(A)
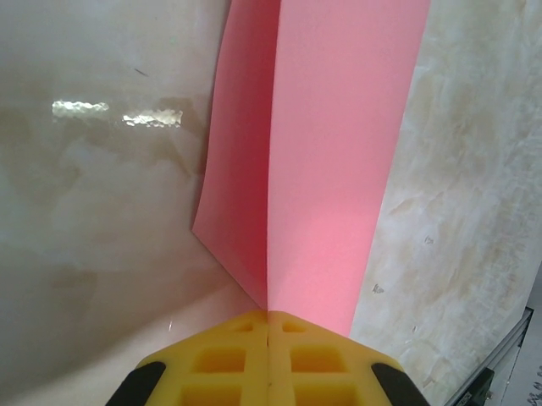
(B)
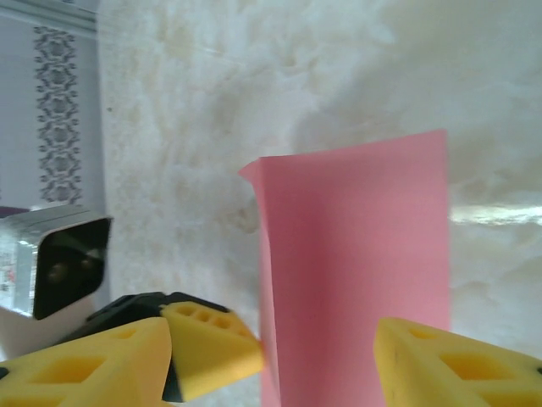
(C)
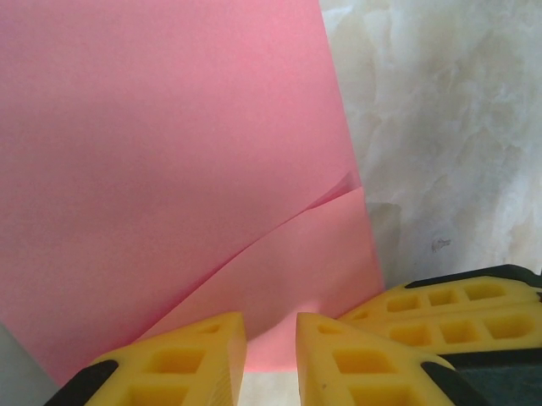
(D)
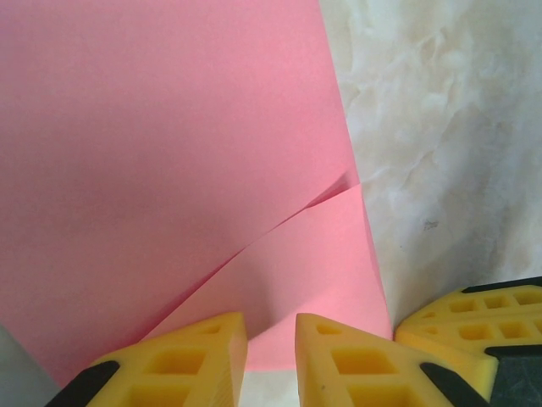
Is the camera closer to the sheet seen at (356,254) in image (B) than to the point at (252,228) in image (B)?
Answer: Yes
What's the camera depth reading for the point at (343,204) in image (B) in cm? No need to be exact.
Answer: 18 centimetres
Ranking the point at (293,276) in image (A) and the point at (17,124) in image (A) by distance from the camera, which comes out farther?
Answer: The point at (293,276) in image (A)
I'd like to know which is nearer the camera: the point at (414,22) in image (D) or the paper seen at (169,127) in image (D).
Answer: The paper seen at (169,127) in image (D)
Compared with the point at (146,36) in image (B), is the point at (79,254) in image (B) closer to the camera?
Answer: Yes
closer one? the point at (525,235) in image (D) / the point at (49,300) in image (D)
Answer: The point at (49,300) in image (D)
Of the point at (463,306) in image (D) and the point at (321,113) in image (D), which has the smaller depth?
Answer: The point at (321,113) in image (D)
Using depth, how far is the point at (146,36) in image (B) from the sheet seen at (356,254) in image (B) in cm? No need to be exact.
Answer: 41 centimetres
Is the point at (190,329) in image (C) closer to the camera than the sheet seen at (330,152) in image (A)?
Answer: Yes
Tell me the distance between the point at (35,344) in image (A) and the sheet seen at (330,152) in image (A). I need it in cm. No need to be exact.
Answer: 10 centimetres
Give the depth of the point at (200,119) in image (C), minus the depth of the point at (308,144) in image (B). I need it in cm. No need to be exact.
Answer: -13 centimetres
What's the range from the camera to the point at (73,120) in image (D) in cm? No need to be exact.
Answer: 6 centimetres
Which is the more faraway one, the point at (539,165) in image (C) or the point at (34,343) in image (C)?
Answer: The point at (539,165) in image (C)
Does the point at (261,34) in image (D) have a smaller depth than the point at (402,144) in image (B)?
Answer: Yes
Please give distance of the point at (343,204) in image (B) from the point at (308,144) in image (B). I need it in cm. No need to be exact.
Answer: 5 centimetres
